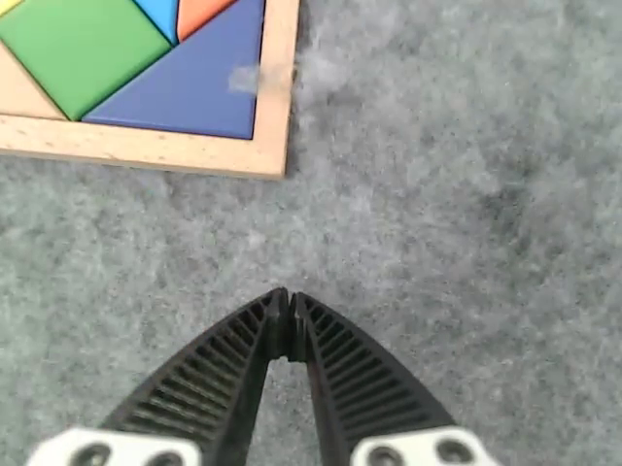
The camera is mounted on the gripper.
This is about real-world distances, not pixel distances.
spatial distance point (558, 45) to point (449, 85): 4.1 centimetres
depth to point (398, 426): 8.2 centimetres
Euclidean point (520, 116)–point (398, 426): 11.0 centimetres
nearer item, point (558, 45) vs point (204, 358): point (204, 358)
